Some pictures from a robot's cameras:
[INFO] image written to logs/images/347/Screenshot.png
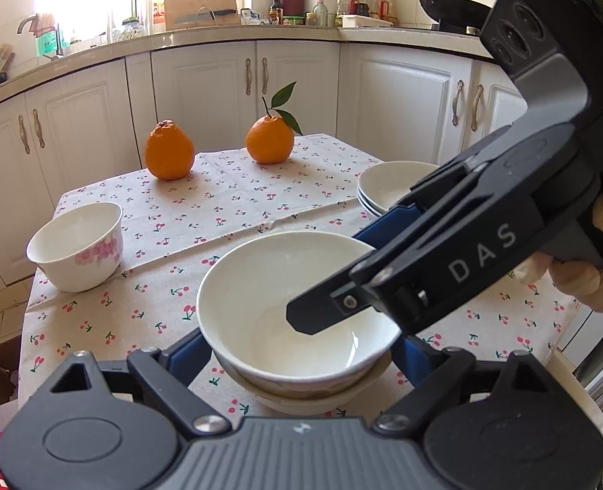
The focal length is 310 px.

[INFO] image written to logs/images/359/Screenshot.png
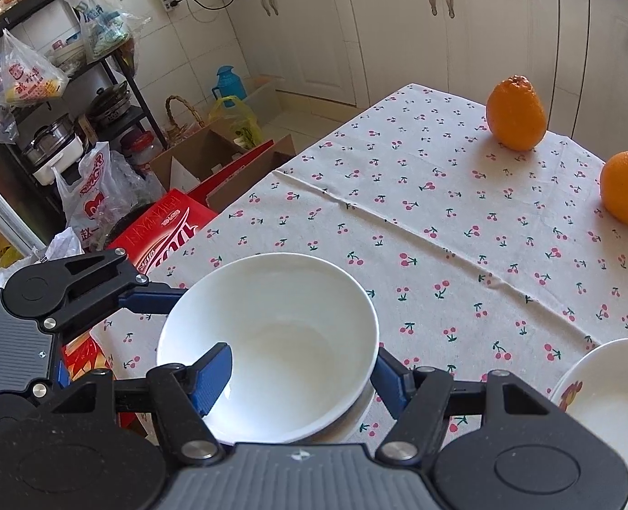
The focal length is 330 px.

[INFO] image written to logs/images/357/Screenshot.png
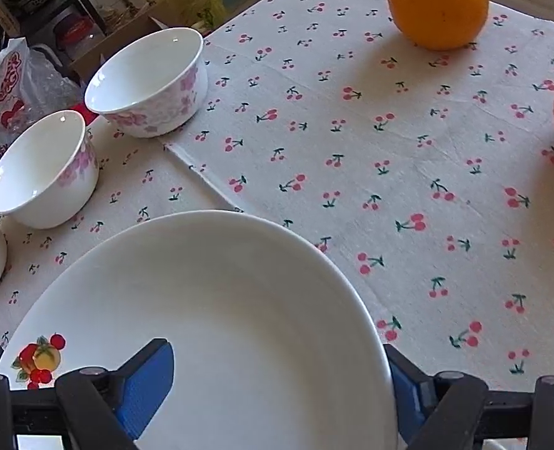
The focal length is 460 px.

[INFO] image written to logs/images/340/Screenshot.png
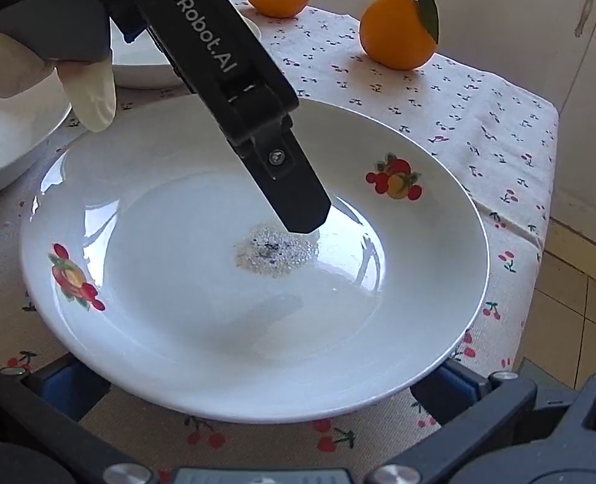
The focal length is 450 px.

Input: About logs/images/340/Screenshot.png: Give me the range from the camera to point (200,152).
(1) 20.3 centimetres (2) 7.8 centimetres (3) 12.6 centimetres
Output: 1
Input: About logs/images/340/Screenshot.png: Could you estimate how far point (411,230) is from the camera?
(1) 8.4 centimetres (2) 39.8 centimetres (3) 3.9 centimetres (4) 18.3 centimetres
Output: 4
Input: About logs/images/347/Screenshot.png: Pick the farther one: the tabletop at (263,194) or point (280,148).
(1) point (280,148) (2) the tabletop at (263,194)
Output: 1
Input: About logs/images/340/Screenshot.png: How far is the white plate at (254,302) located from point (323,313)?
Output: 2.4 centimetres.
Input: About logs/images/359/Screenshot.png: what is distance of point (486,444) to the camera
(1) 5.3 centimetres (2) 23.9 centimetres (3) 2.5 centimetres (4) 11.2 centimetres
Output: 1
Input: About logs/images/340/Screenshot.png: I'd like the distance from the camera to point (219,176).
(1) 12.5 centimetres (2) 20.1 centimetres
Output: 2
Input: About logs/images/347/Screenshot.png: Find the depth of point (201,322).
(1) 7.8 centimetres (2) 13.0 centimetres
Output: 2
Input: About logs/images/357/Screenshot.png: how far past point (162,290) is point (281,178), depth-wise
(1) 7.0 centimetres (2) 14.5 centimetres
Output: 2
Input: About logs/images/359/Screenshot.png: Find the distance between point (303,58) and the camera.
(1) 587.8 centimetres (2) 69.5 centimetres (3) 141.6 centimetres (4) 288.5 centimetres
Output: 3
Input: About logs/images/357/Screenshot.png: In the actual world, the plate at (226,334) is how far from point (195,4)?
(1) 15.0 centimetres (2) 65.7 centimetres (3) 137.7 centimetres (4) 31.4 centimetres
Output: 3
